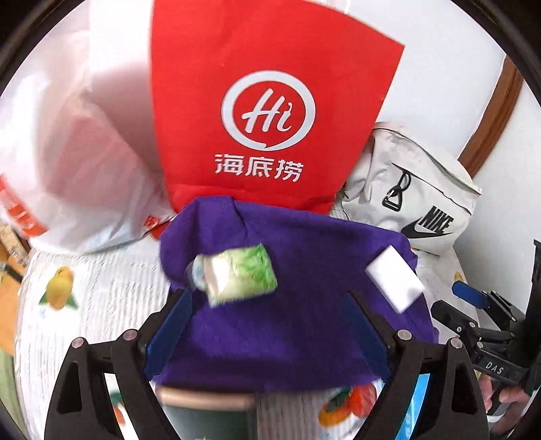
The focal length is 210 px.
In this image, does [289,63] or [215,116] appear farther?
[215,116]

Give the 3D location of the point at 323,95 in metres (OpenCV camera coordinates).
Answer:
(0.050, -0.125, 0.151)

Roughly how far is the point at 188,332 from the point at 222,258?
3.47 inches

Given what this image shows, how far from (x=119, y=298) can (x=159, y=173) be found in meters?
0.168

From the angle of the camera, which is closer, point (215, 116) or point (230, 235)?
point (215, 116)

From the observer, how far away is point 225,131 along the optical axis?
7.08 inches

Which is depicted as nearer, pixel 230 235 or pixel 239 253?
pixel 239 253

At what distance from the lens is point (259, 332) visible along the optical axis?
20.4 cm

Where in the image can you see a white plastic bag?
(68, 152)

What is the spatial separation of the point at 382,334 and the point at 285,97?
0.606 feet

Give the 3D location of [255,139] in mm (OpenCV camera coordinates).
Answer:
(-11, -94, 190)

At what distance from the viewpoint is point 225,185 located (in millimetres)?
241

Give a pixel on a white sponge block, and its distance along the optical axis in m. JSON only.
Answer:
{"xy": [395, 282], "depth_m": 0.231}

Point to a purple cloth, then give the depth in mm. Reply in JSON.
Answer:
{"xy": [304, 304], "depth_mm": 232}

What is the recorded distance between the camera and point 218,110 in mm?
160

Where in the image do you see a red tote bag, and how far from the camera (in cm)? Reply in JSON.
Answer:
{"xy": [266, 112], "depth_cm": 16.5}

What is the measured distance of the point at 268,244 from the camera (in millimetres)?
267

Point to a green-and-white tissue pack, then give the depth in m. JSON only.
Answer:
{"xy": [242, 274], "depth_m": 0.211}

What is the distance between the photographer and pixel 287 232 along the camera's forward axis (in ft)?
0.915

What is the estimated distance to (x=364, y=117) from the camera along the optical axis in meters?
0.168

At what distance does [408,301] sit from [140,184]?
0.369 meters

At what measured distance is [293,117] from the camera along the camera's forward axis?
6.70 inches
